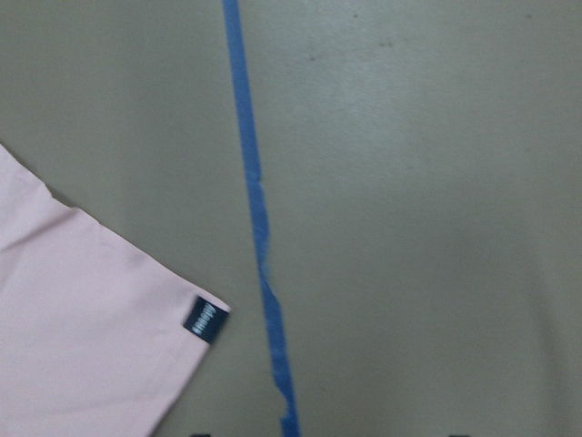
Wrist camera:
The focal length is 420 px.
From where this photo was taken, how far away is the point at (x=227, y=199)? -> It's 25.1 cm away.
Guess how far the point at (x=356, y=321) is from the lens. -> The point at (x=356, y=321) sits about 23.1 cm away.
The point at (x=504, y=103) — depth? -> About 24.0 cm.
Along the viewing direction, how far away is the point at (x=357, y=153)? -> I'd estimate 24.6 cm.
